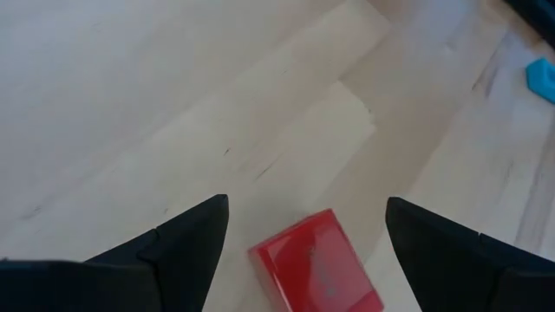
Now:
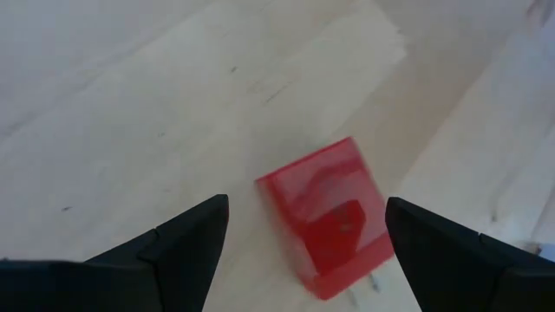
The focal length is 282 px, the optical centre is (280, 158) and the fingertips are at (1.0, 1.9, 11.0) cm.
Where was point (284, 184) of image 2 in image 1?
[274, 252]
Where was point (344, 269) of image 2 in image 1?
out of view
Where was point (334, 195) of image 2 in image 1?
[319, 262]
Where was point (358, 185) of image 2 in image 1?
[340, 252]
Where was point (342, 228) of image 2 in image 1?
[328, 290]
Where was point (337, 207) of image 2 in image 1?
[322, 272]
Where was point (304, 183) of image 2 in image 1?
[292, 250]
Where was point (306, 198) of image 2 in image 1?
[294, 264]
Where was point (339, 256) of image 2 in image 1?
out of view
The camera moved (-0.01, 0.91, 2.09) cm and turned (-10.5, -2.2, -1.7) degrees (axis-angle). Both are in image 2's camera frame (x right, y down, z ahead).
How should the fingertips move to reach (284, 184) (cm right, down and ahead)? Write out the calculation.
In image 1: (274, 252)
Lens distortion: small, but the parallax is too slight for a reliable depth
Depth by eye ≈ 11.3 cm
Right of the camera = (x − centre x) × depth / focal length = (284 − 280) × 11.3 / 282 = 0.2 cm
Down from the camera = (y − centre y) × depth / focal length = (184 − 158) × 11.3 / 282 = 1.0 cm
From the fingertips = (right, down, depth) − fingertips = (0.2, 1.0, 11.3) − (1.0, 1.9, 11.0) = (-0.8, -0.9, 0.3) cm
Between the fingers? maybe
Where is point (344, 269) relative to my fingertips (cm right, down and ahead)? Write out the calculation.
In image 1: out of view, so can't triangulate
Depth by eye ≈ 11.3 cm
Right of the camera = (x − centre x) × depth / focal length = (344 − 280) × 11.3 / 282 = 2.6 cm
Down from the camera = (y − centre y) × depth / focal length = (269 − 158) × 11.3 / 282 = 4.4 cm
From the fingertips = (right, down, depth) − fingertips = (2.6, 4.4, 11.3) − (1.0, 1.9, 11.0) = (1.6, 2.5, 0.3) cm
Between the fingers? no
